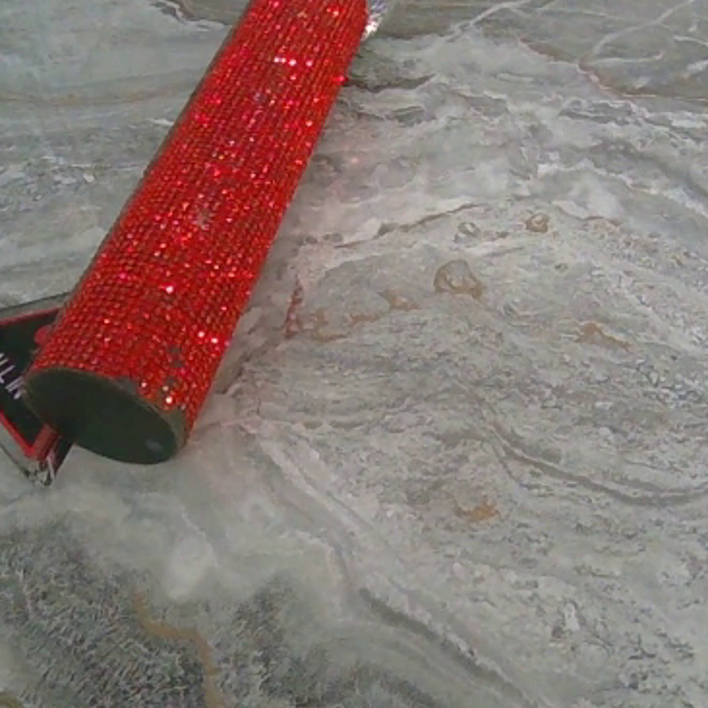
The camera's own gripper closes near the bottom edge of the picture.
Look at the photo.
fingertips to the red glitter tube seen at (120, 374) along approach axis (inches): 3.2
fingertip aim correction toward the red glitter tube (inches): left 1.9, up 0.3
